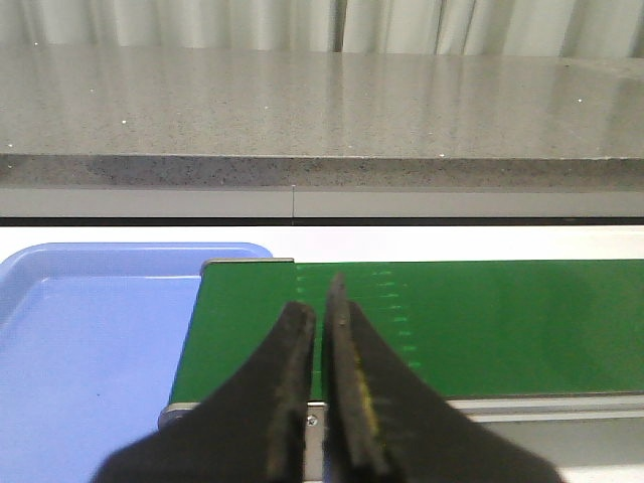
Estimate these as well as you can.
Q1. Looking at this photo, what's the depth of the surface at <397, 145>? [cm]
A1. 62.6

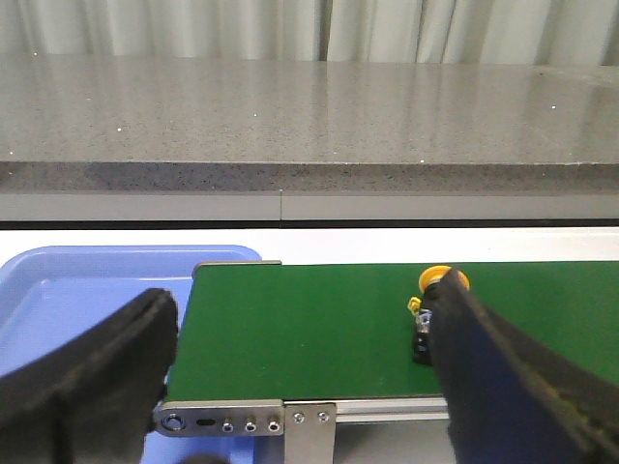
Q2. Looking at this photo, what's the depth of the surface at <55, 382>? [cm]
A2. 7.1

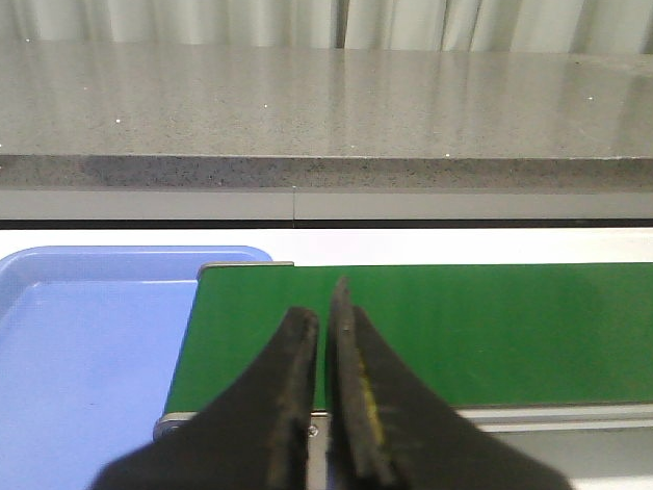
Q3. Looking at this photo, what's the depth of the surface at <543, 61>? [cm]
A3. 105.8

